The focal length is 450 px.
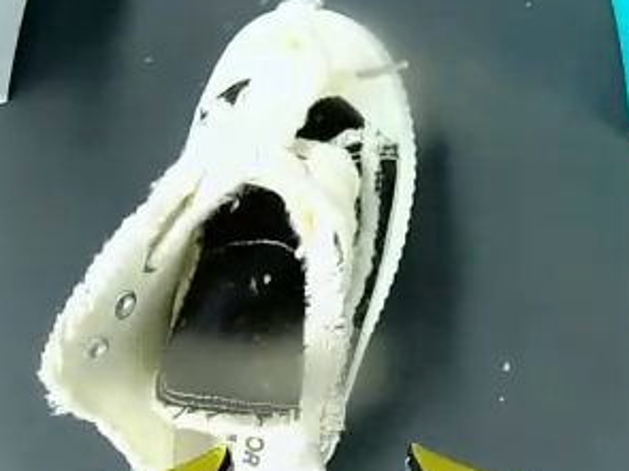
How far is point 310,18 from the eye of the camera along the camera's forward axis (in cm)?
15.6

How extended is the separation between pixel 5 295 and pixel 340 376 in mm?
221

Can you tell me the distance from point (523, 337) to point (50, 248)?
10.23 inches

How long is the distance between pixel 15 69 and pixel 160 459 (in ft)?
0.81

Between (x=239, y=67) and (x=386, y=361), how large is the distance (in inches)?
5.86

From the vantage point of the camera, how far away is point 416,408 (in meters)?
0.21

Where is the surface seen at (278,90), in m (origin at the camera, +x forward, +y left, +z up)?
(0.137, 0.011, 0.046)

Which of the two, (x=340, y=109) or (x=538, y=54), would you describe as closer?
(x=340, y=109)

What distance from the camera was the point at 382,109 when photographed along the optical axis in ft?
0.54

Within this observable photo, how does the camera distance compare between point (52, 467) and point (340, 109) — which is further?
point (52, 467)

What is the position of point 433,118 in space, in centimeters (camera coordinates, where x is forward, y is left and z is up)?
(21.4, -5.9, 5.9)

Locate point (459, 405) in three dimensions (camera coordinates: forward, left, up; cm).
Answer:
(20.8, -7.4, -8.5)

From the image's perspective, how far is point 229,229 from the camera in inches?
5.84

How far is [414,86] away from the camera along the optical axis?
0.21 meters

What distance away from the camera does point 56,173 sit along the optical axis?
0.736 feet

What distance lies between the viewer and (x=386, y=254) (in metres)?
0.18

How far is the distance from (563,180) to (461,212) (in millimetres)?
62

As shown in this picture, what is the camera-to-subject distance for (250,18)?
0.726 feet

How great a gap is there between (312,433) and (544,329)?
15.4 centimetres

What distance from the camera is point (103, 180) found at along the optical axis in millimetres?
222

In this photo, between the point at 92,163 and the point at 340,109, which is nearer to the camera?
the point at 340,109
